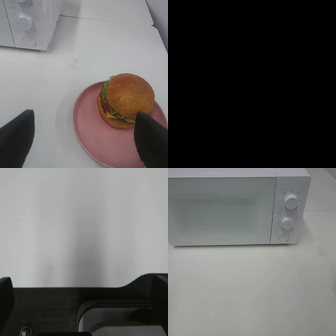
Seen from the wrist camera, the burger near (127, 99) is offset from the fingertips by 79 millimetres to the right.
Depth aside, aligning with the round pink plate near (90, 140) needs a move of 11 millimetres to the right and 170 millimetres down.
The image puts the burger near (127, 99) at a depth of 326 millimetres.
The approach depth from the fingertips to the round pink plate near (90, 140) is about 181 millimetres.
